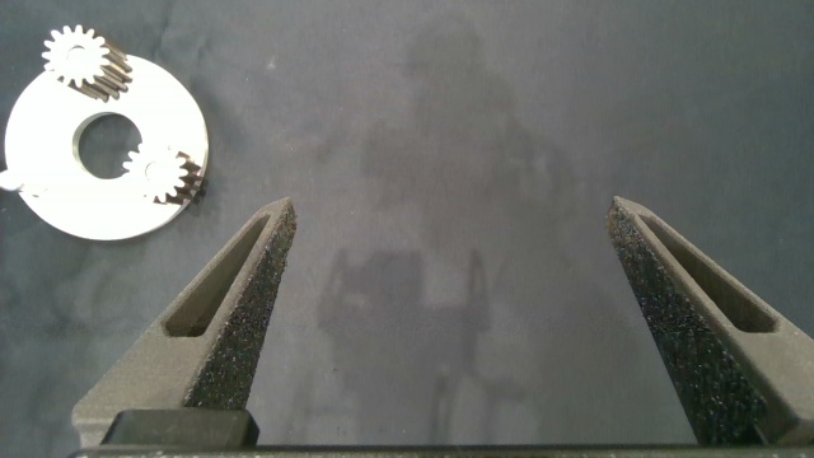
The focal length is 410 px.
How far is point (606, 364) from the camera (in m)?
0.32
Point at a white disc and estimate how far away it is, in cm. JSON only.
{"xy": [94, 208], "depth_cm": 29.9}
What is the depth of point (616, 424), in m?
0.32
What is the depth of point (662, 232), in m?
0.10
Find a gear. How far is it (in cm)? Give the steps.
Position in the image: (85, 62)
Edge pixels: (73, 88), (102, 37)
Apparent span = √((102 − 73)² + (88 − 37)²) = 59 px
Actual span ≈ 4.0 cm
Distance from the camera = focal length × actual span / apparent span = 410 × 4.0 / 59 = 27.8 cm
